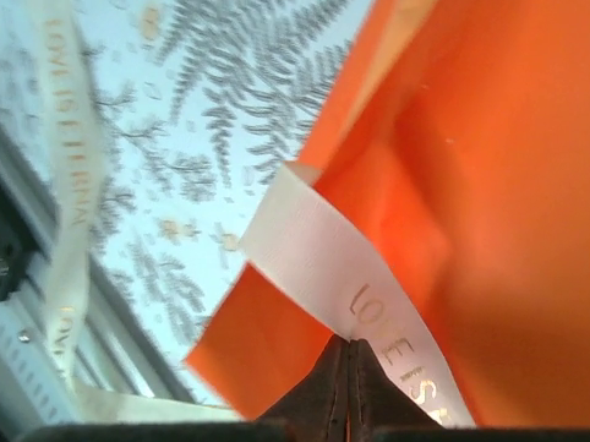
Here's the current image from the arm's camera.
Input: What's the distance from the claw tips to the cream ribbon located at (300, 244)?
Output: approx. 1.5 inches
